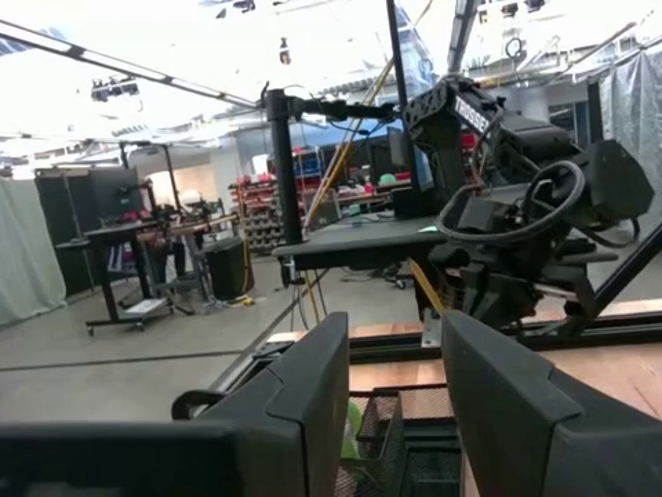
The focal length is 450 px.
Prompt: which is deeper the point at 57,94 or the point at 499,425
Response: the point at 57,94

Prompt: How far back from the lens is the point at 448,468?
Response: approximately 44 cm

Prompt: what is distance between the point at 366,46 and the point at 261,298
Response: approximately 275 cm

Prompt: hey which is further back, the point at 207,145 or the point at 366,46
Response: the point at 207,145

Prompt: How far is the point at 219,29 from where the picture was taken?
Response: approximately 446 cm

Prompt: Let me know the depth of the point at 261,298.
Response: approximately 456 cm

